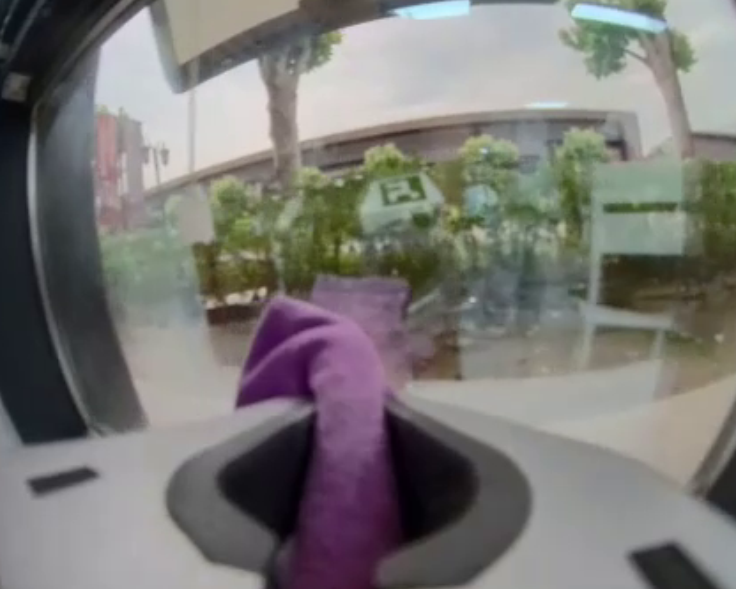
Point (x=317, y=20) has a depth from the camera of 0.331 m.
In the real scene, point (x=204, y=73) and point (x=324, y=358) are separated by 0.688 m, point to point.
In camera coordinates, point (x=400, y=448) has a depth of 0.086 m.
